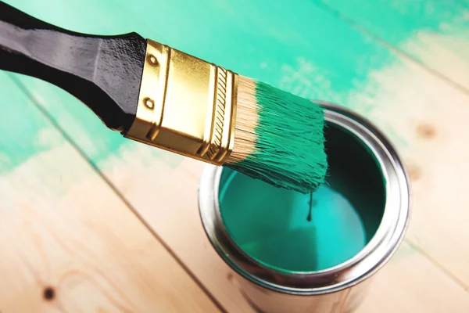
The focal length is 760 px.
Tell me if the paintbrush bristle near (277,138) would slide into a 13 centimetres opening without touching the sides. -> Yep
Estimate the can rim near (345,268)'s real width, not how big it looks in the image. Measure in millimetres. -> roughly 100 millimetres
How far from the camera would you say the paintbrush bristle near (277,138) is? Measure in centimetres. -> Approximately 36.8 centimetres.
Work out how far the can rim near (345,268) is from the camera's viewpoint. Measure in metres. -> 0.376 metres.
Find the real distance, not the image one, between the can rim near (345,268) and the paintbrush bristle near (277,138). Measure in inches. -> Looks like 2.9 inches.
